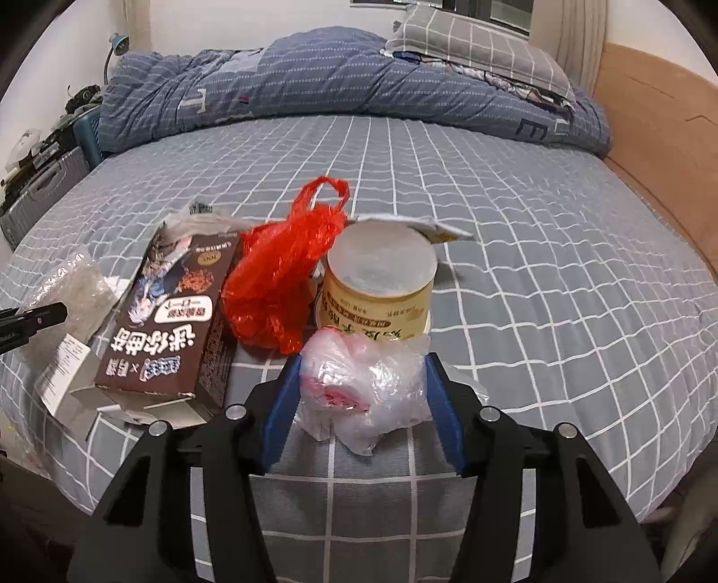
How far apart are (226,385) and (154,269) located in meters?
0.113

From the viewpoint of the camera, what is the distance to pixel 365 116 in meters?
0.704

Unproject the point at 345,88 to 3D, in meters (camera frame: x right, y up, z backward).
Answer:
(-0.056, 0.573, -0.624)

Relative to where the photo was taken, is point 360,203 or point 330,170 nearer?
point 360,203

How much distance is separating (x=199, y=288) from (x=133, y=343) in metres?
0.061

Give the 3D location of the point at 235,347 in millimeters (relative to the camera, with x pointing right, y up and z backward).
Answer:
(-95, -41, -185)

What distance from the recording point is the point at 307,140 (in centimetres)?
53.6

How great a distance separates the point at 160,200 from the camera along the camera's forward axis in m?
0.352

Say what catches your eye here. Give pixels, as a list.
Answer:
- crumpled clear plastic bag (363, 380)

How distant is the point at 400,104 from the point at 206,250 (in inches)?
28.31

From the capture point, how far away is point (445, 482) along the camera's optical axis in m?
0.128

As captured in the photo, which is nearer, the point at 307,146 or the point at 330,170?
the point at 330,170

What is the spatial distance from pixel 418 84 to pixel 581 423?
2.710ft

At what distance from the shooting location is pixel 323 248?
13.9cm

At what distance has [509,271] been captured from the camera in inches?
10.19

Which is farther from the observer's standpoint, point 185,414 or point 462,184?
point 462,184

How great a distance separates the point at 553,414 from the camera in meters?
0.155

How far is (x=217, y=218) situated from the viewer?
0.232 metres
